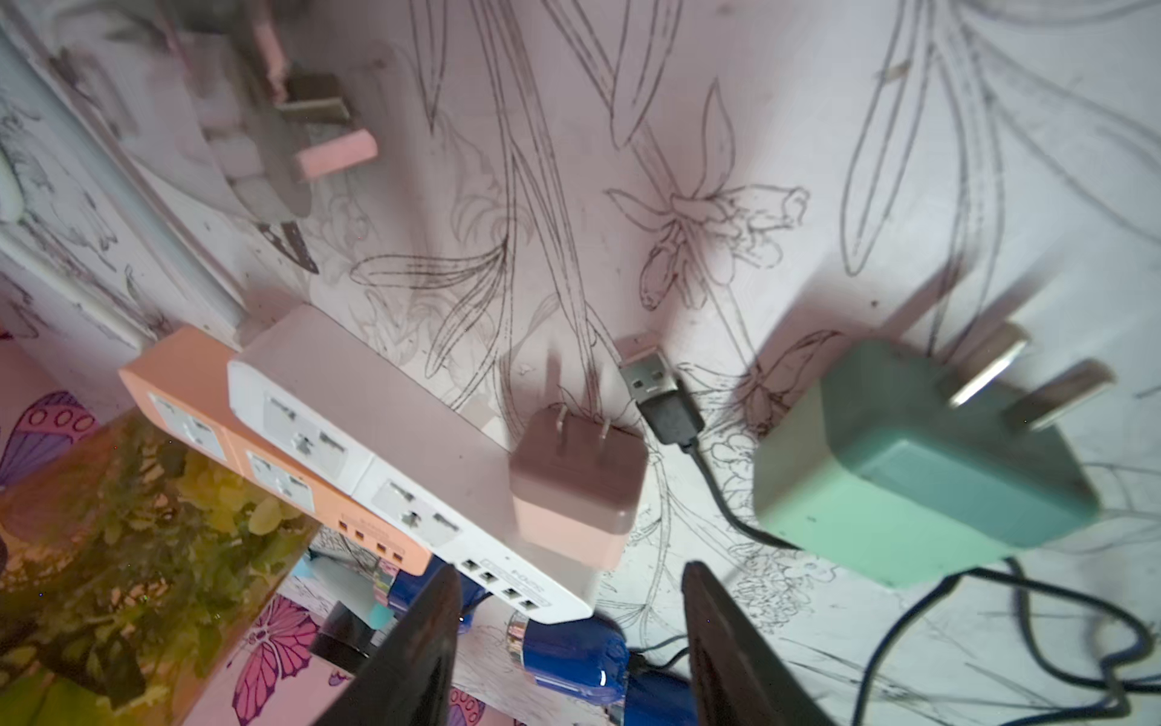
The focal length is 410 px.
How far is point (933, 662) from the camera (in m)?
0.158
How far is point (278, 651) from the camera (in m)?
0.697
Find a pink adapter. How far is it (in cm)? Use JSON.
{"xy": [573, 490], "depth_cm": 12.3}
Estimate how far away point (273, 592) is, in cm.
27.6
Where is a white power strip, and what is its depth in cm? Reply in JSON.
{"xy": [377, 452], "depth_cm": 14.3}
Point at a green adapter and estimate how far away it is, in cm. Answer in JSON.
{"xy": [912, 466], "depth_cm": 7.5}
